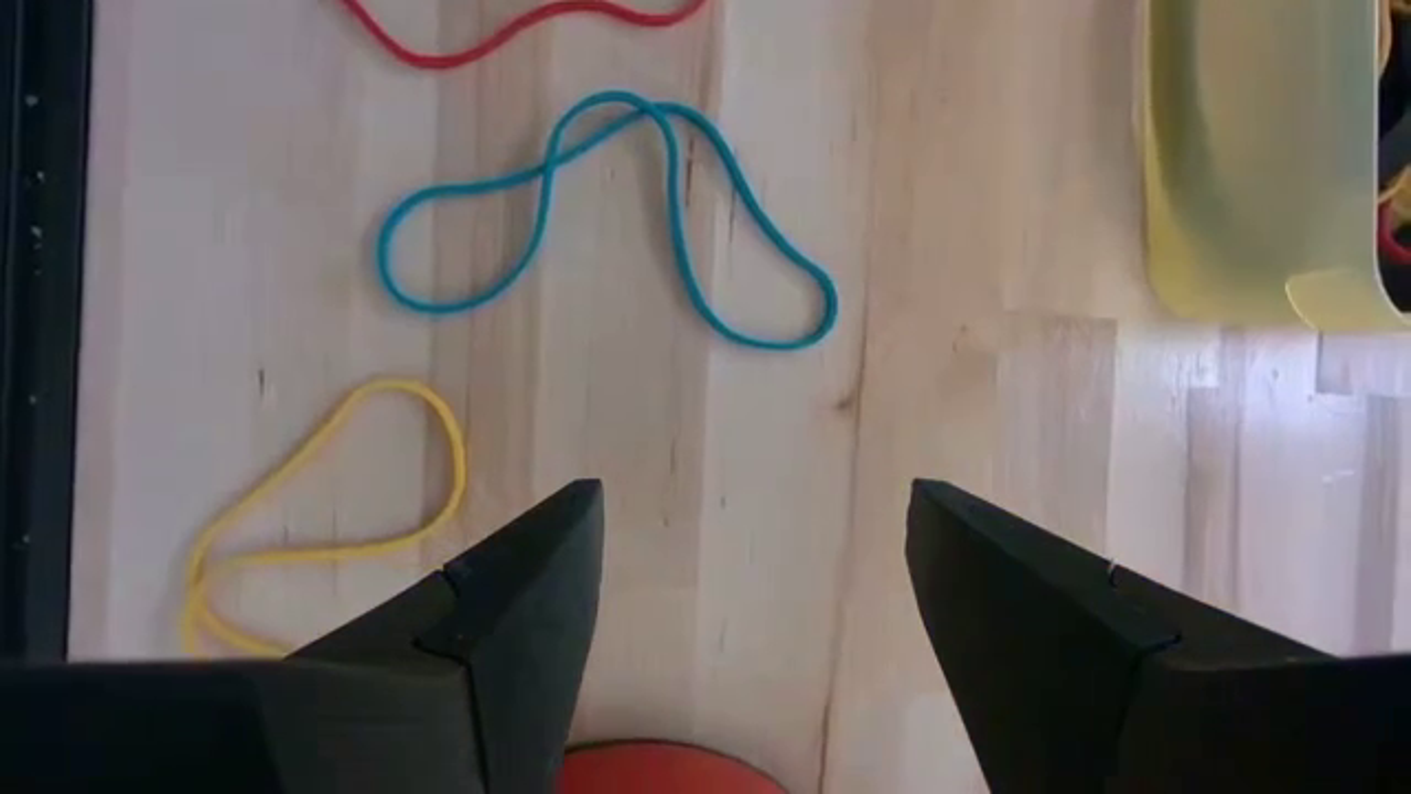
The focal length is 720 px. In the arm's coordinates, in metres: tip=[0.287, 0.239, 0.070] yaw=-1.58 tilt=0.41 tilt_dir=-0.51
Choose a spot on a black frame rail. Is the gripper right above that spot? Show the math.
Black frame rail: pixel (47, 373)
Going straight down, the gripper lands at: (682, 467)
Gap right in the image ≈ -0.136 m
Gap up in the image ≈ 0.024 m
Image right, in the arm's axes = (cos(yaw), sin(yaw)) = (cos(-1.58), sin(-1.58)) = (-0.009, -1.000)
Image up, in the arm's axes = (-sin(yaw), cos(yaw)) = (1.000, -0.009)
Move = gap right · image right + gap up · image up = -0.136 · (-0.009, -1.000) + 0.024 · (1.000, -0.009) = (0.025, 0.136) m
New position = tip + move = (0.287, 0.239) + (0.025, 0.136) = (0.312, 0.375) m
Distance to move = √(0.025² + 0.136²) = 0.138 m
Lined up (within 0.02 m)? 0.138 ≥ 0.02, so no
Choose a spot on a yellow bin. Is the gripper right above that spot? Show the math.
Yellow bin: pixel (1262, 65)
Going straight down, the gripper lands at: (682, 467)
Gap right in the image ≈ 0.153 m
Gap up in the image ≈ 0.107 m
Image right, in the arm's axes = (cos(yaw), sin(yaw)) = (cos(-1.58), sin(-1.58)) = (-0.009, -1.000)
Image up, in the arm's axes = (-sin(yaw), cos(yaw)) = (1.000, -0.009)
Move = gap right · image right + gap up · image up = 0.153 · (-0.009, -1.000) + 0.107 · (1.000, -0.009) = (0.106, -0.154) m
New position = tip + move = (0.287, 0.239) + (0.106, -0.154) = (0.393, 0.085) m
Distance to move = √(0.106² + (-0.154)²) = 0.187 m
Lined up (within 0.02 m)? 0.187 ≥ 0.02, so no
